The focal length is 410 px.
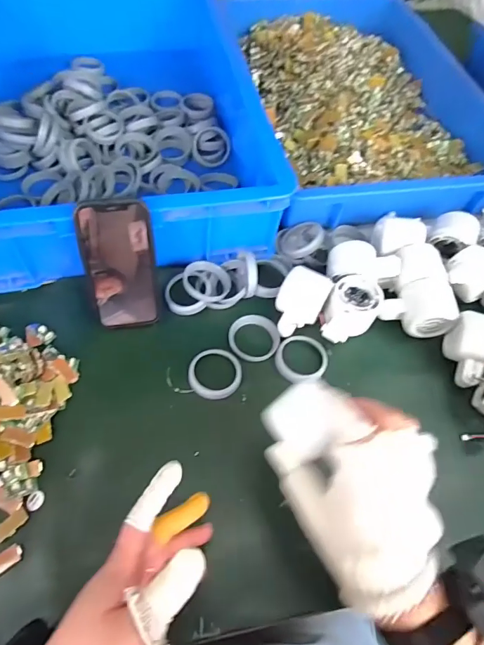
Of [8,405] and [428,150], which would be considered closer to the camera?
[8,405]

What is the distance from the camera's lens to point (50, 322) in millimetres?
480

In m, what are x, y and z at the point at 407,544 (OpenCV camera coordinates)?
(0.115, 0.156, 0.287)

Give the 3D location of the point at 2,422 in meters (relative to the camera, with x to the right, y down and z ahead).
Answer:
(-0.244, 0.102, 0.394)

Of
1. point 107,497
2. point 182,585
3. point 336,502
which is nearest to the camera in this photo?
point 182,585

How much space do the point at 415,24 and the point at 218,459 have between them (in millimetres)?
918

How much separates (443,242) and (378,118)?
30.2 centimetres

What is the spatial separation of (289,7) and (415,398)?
971 mm

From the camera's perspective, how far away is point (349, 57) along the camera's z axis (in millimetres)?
732

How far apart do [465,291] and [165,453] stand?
0.414 metres

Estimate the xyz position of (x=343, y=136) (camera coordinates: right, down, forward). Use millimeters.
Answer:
(156, -288, 665)

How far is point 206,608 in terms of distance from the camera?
1.141ft

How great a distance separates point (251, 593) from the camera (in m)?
0.361

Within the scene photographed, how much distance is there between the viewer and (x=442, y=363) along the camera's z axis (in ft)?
1.632

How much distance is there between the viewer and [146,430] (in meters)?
0.415

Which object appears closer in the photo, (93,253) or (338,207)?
(93,253)

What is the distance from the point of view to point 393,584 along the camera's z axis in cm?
27.4

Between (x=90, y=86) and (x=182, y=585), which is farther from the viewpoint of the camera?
(x=90, y=86)

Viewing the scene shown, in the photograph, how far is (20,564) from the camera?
13.37 inches

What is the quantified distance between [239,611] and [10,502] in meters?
0.233

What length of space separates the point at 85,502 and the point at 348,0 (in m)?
1.130

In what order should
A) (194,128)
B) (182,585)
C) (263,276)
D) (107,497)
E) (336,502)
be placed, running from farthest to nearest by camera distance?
(194,128), (263,276), (107,497), (336,502), (182,585)

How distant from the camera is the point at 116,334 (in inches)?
18.85
